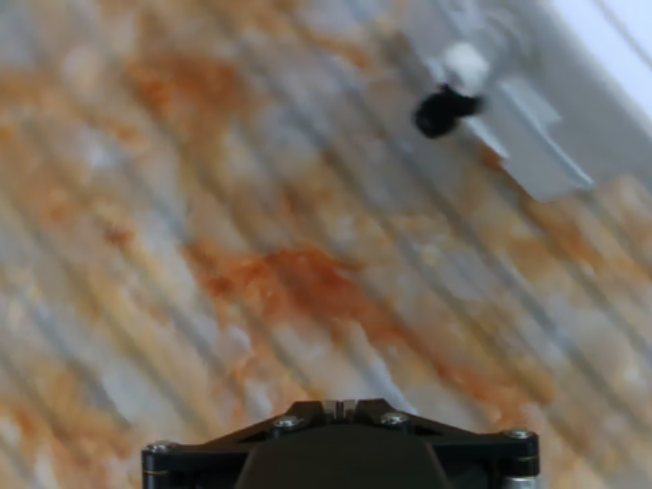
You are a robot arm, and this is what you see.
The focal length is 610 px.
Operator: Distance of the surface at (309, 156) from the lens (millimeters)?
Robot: It's 440 mm away.
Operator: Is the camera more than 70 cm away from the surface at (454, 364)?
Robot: no
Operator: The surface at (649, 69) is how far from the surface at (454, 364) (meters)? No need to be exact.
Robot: About 0.26 m, straight-line.
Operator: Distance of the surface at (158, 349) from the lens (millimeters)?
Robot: Its depth is about 446 mm.
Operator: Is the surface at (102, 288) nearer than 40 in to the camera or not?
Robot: yes
